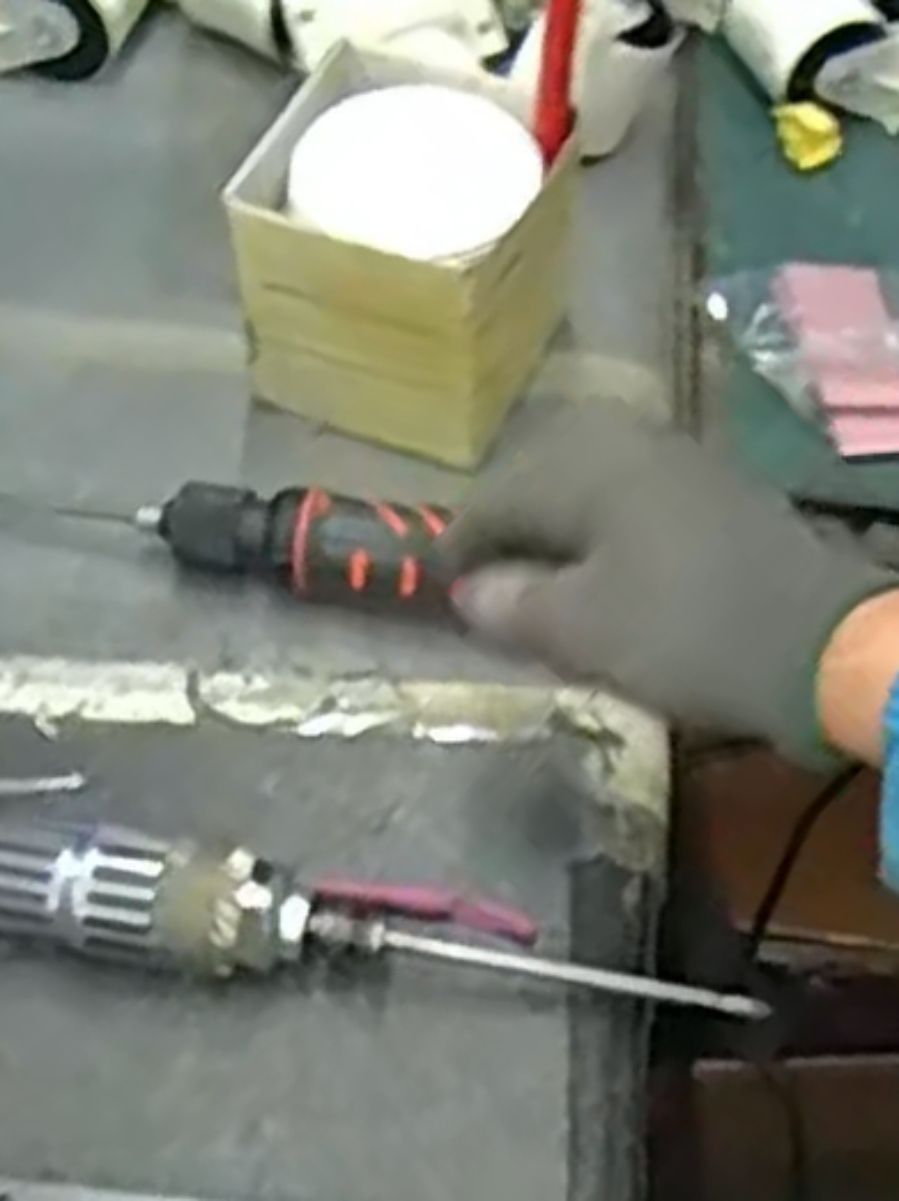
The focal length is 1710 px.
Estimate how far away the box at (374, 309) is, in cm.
68.1
